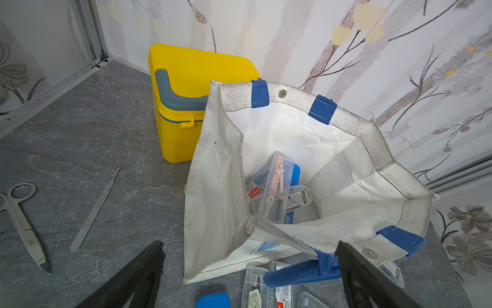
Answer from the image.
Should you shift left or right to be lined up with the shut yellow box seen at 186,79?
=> left
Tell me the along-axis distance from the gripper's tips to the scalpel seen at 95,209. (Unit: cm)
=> approximately 13.4 centimeters
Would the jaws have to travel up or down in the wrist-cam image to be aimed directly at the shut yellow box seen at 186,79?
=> up
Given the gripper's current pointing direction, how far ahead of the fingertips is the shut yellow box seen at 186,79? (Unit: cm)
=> approximately 22.9 centimeters
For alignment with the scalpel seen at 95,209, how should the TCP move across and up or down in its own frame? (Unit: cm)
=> 23.6 centimeters left and 10.2 centimeters down
